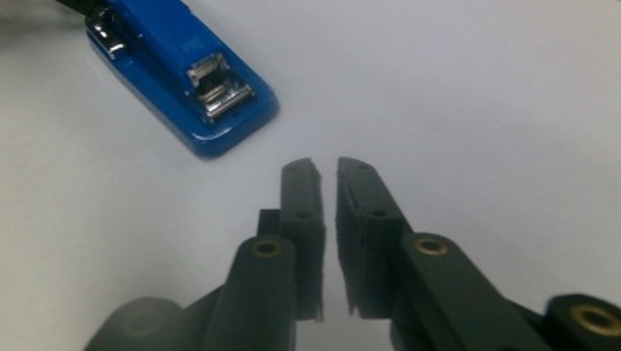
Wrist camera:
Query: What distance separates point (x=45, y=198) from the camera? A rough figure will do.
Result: 6 inches.
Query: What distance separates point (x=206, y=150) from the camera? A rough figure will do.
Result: 7 inches.
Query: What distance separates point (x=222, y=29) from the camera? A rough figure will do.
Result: 9 inches.
